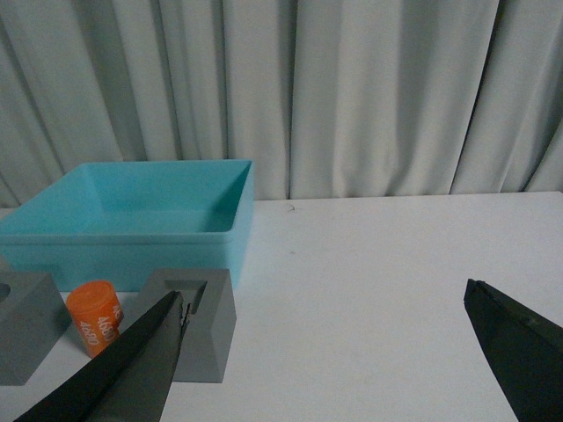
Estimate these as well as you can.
**What's the remaining forward stroke to the round-recess cube at (25, 325)? Roughly is fine.**
18 cm

**Should you shift left or right to be lined up with the round-recess cube at (25, 325)?**
left

